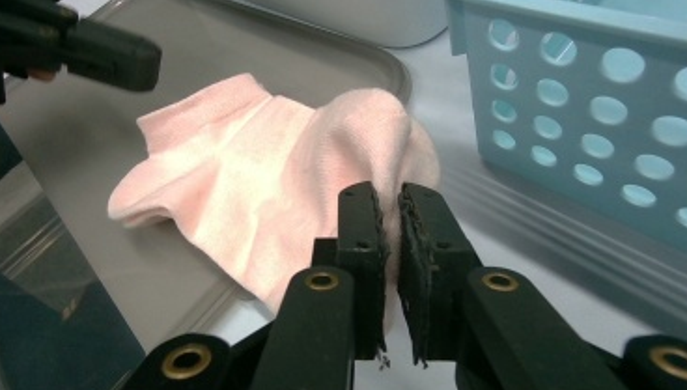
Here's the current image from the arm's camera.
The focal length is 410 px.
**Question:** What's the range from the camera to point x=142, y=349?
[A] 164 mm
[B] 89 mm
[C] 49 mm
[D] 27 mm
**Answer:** [A]

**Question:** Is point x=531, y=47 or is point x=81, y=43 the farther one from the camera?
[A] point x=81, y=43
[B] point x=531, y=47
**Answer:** [A]

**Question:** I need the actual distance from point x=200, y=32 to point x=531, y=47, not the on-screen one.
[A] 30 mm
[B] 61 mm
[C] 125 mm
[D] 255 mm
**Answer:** [D]

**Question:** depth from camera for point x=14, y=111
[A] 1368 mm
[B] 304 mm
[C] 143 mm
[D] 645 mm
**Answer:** [B]

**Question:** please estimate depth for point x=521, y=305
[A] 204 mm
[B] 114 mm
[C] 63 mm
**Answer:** [C]

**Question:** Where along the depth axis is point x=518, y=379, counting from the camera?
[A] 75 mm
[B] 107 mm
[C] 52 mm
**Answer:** [C]

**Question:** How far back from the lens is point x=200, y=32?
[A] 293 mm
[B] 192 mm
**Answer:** [A]

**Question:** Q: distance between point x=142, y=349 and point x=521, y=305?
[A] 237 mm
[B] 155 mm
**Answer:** [B]

